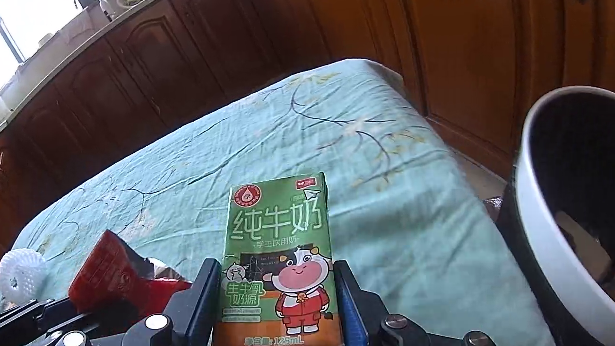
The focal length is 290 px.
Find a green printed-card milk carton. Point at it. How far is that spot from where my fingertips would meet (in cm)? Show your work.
Where the fingertips would meet: at (275, 271), depth: about 12.9 cm
Green printed-card milk carton: at (279, 303), depth: about 9.8 cm
Ahead = object depth - fingertip depth = 9.8 - 12.9 = -3.1 cm
Right of the fingertips: about 0.1 cm
Down from the fingertips: about 0.3 cm
Total distance = sqrt(ahead^2 + right^2 + down^2) = sqrt((-3.1)^2 + 0.1^2 + 0.3^2) = 3.1 cm
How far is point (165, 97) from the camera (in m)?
1.331
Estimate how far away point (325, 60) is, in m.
1.055
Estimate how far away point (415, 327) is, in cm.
7.2
